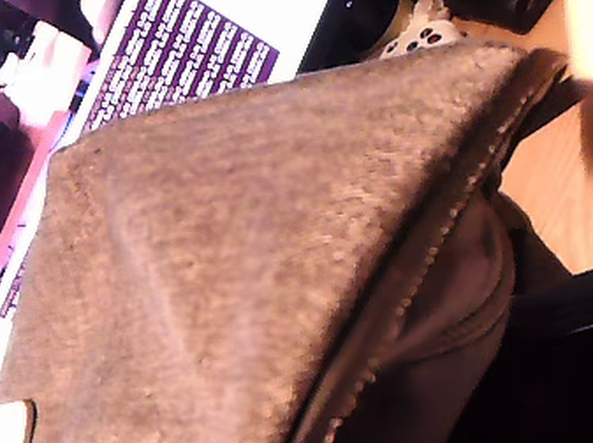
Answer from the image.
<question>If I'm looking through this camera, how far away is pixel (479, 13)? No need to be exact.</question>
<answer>27 in</answer>
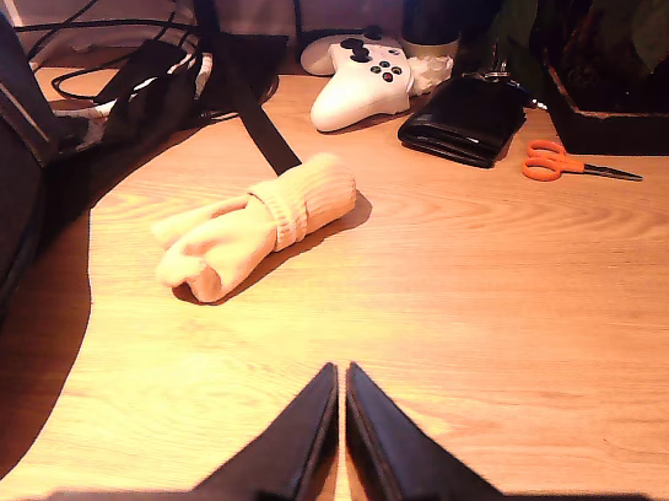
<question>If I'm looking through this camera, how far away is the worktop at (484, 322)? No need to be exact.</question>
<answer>14 in</answer>
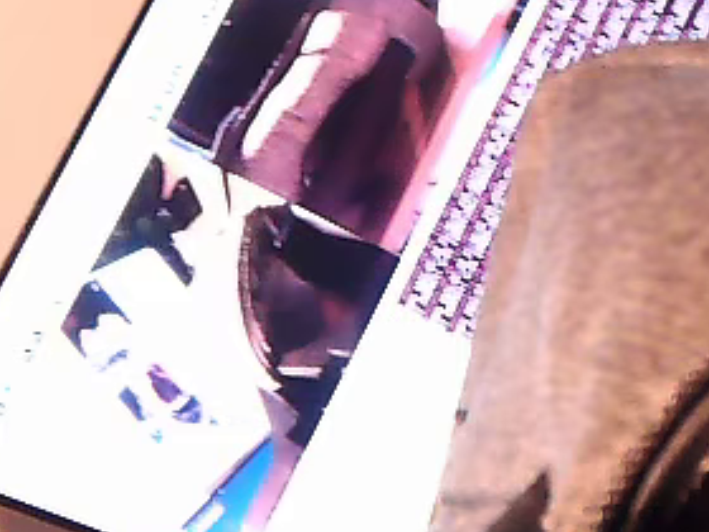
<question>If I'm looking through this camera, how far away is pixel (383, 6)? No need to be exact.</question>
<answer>22 in</answer>
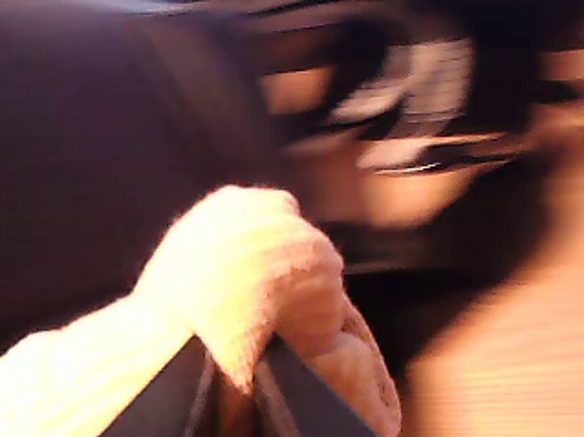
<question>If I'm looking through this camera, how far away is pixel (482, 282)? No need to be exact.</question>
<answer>19 in</answer>
